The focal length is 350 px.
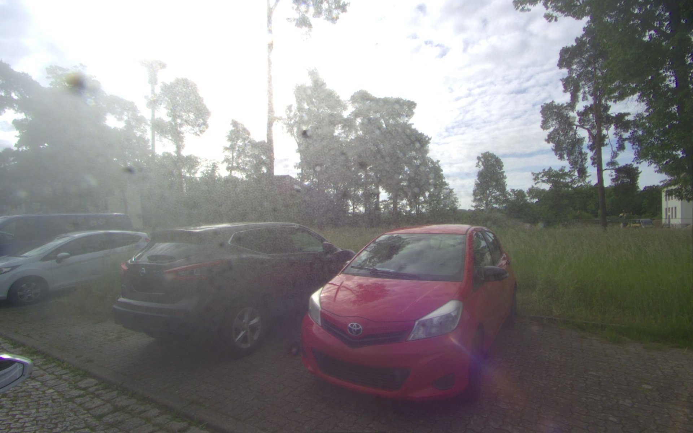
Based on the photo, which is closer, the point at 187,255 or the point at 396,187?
the point at 187,255

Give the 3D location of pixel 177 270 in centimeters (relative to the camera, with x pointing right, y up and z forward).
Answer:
(-186, -49, 387)

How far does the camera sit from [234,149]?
70.9 meters

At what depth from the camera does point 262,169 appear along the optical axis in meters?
70.2

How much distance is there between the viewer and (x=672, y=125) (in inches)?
838

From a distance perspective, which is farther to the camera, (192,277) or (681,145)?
(681,145)

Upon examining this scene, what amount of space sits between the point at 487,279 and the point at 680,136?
24428 millimetres

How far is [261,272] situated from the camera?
4.48 metres

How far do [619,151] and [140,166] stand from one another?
2923 inches

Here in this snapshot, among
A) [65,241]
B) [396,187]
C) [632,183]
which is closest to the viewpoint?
[65,241]

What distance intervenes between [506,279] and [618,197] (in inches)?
1565

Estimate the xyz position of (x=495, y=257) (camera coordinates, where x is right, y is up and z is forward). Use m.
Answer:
(1.80, -0.40, 4.30)

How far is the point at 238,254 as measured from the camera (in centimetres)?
443

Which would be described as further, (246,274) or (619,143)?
(619,143)

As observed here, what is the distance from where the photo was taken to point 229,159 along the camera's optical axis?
69486 millimetres

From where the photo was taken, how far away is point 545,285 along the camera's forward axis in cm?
618

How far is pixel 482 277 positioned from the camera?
11.8ft

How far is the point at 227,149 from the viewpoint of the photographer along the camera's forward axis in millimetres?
71599

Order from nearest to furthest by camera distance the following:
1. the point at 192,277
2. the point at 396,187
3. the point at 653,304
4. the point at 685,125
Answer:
the point at 192,277
the point at 653,304
the point at 685,125
the point at 396,187

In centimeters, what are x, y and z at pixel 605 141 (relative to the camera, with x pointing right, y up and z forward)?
(2824, 855, 3871)

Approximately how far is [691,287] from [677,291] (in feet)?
0.77

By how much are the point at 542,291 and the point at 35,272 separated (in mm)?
10161

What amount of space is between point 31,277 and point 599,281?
10993 millimetres
